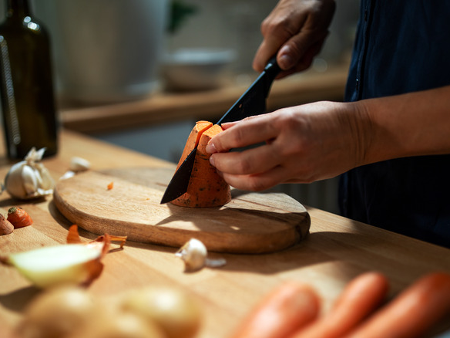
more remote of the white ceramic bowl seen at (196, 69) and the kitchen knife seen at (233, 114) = white ceramic bowl
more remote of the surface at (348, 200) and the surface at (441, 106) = surface at (348, 200)
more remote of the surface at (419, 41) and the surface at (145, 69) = surface at (145, 69)
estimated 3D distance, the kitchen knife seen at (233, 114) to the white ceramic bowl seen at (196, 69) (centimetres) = 70.5
